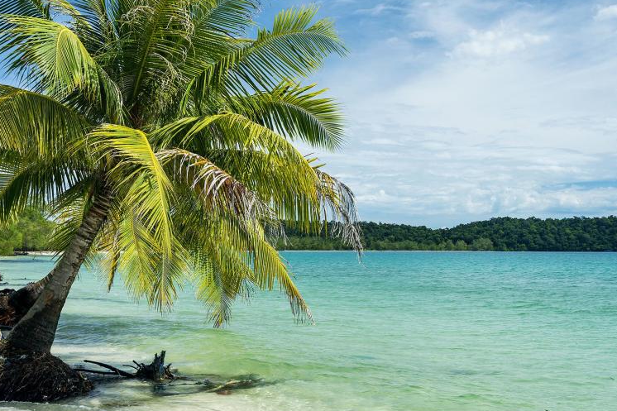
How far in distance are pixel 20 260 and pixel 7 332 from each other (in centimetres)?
7125

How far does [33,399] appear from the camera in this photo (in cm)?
807

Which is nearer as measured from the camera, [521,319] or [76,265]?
[76,265]

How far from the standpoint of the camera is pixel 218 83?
864 centimetres

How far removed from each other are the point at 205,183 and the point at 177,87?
105 inches

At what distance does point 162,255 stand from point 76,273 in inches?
71.5

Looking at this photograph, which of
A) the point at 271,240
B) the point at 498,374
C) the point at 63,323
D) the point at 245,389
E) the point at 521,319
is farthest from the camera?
the point at 521,319

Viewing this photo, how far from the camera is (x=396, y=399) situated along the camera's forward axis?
940 cm

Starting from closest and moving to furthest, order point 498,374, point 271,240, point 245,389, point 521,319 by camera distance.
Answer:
point 271,240 → point 245,389 → point 498,374 → point 521,319

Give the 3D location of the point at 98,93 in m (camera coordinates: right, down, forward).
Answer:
(-2.85, -1.53, 7.76)

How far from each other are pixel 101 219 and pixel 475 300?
24.8 meters

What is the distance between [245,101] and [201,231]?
209cm

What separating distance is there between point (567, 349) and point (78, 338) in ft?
41.6

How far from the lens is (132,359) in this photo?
12263 mm

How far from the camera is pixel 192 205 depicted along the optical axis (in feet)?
27.3

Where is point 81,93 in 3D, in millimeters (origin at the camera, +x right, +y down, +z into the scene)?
(-3242, -1603, 8194)

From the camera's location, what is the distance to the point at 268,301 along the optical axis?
2782 cm

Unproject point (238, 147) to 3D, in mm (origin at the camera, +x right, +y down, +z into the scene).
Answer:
(-1010, -846, 8303)

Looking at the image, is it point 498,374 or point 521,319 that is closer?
point 498,374

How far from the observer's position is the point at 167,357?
12752mm

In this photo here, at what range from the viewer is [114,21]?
866cm

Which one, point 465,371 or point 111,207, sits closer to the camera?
point 111,207

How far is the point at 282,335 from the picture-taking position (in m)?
16.7
